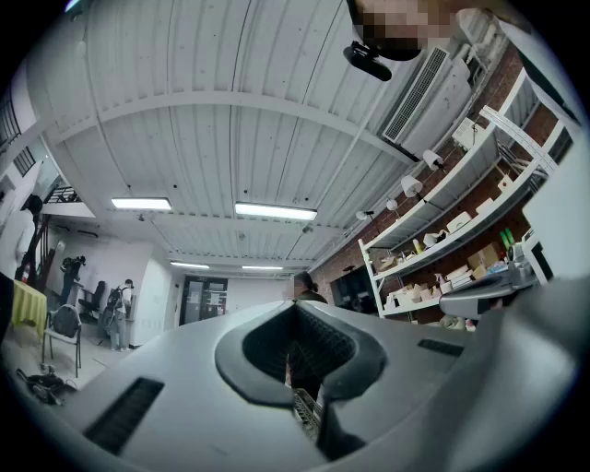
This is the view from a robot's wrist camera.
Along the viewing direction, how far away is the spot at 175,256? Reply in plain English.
From the lens, the spot at 175,256 is about 143.6in away.
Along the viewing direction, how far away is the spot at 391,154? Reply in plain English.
From the lens, the spot at 391,154 is about 56.5in away.
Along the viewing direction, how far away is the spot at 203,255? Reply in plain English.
From the lens, the spot at 203,255 is about 154.7in away.
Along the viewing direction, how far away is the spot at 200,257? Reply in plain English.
From the lens, the spot at 200,257 is about 153.1in away.
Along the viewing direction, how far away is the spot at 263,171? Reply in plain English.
From the lens, the spot at 263,171 is about 72.0in away.
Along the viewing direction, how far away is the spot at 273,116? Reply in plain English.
From the lens, the spot at 273,116 is about 49.0in away.
